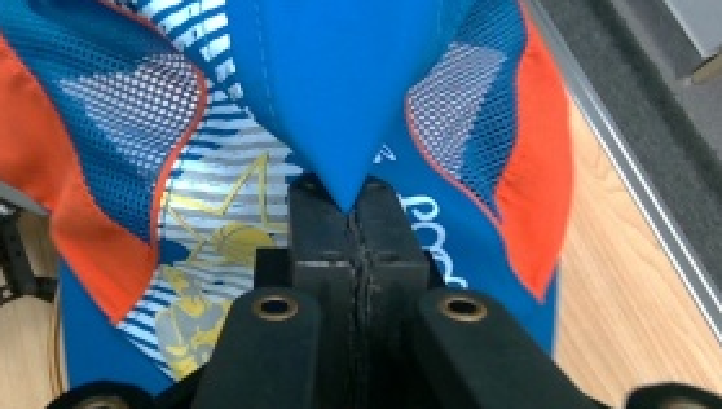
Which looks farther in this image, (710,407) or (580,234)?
(580,234)

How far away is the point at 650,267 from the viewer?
0.515 meters

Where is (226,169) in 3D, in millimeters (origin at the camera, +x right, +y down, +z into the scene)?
(-28, -7, 115)

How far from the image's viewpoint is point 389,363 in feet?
0.273

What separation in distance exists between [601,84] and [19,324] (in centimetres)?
136.4

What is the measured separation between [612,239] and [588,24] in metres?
1.122

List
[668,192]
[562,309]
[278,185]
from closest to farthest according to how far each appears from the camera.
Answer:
1. [278,185]
2. [562,309]
3. [668,192]

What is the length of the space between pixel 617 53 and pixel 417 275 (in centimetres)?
155.0

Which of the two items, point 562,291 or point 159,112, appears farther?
point 562,291

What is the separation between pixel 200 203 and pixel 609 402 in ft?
1.417

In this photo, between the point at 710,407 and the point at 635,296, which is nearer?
the point at 710,407

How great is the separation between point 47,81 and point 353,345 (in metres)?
0.092

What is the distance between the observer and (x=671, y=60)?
146.6 cm

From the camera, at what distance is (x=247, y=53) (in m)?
0.098

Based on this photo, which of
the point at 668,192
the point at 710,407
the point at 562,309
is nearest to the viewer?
the point at 710,407

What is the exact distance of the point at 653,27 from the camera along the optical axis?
1.476 meters

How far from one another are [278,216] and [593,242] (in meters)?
0.448

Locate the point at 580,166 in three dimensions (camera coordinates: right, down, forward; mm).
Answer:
(196, -35, 535)

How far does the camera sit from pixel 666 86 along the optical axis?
1.445 metres

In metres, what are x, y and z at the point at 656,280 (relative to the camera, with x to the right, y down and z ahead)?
(0.246, 0.064, 0.511)

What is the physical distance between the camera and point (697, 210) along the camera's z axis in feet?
4.370

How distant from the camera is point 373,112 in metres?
0.105

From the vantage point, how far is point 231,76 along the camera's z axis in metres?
0.099
